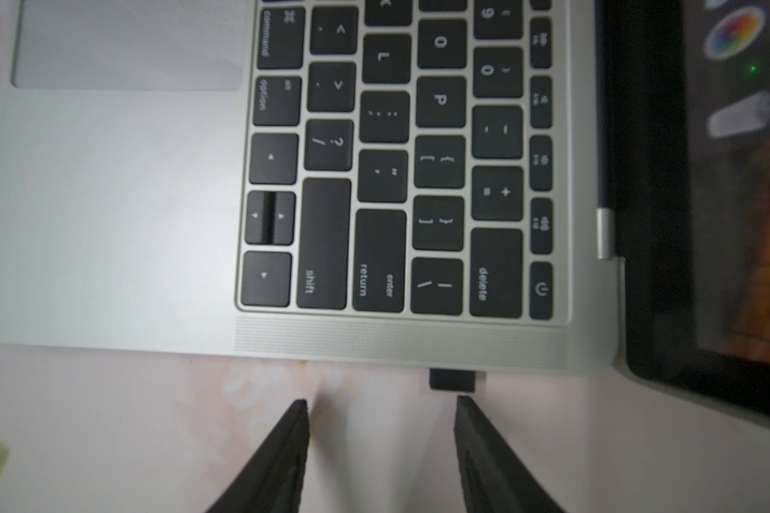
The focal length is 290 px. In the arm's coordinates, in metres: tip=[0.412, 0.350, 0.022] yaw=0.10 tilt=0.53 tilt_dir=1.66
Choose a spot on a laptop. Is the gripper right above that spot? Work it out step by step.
Laptop: at (106, 222)
Spot straight below the gripper: (381, 409)
Offset right in the picture: about -0.096 m
Offset up in the picture: about 0.059 m
Picture right, in the arm's axes = (cos(yaw), sin(yaw)) = (cos(0.10), sin(0.10)) = (0.995, 0.100)
Picture up, in the arm's axes = (-sin(yaw), cos(yaw)) = (-0.100, 0.995)
Move = offset right * picture right + offset up * picture up = -0.096 * (0.995, 0.100) + 0.059 * (-0.100, 0.995) = (-0.101, 0.049) m
Target = tip + move = (0.412, 0.350) + (-0.101, 0.049) = (0.311, 0.399) m
Length of the move = sqrt((-0.101)^2 + 0.049^2) = 0.112 m
Lined up (within 0.02 m)? 0.112 >= 0.02, so no
